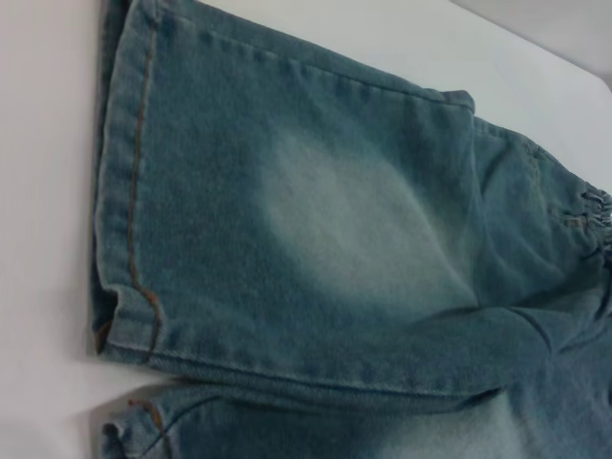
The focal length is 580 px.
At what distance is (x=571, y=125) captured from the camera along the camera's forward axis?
2.110 ft

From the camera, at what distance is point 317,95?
0.339m

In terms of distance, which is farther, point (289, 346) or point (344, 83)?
point (344, 83)

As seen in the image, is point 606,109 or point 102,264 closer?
point 102,264

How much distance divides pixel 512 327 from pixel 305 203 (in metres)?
0.140

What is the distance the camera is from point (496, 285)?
1.314 feet

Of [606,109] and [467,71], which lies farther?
[606,109]

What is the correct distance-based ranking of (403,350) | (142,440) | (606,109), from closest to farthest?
(142,440) → (403,350) → (606,109)

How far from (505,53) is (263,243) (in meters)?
0.429

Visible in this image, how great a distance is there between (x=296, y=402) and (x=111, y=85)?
0.494 feet

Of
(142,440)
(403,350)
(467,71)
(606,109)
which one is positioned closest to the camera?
(142,440)

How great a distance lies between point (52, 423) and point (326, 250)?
0.155 metres

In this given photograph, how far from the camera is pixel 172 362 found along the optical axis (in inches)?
8.15

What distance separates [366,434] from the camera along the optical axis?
0.265 meters

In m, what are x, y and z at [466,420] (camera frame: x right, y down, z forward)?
(0.090, 0.101, 0.317)

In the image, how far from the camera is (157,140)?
25.0 cm

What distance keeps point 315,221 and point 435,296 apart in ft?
0.323

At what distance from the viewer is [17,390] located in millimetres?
182

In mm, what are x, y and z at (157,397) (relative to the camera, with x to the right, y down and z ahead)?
(-48, 56, 200)

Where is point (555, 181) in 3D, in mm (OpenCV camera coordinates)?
(233, -47, 535)

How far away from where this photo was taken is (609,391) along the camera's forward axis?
0.448m

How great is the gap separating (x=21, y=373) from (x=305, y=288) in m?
0.132

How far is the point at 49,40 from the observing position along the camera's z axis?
0.236m
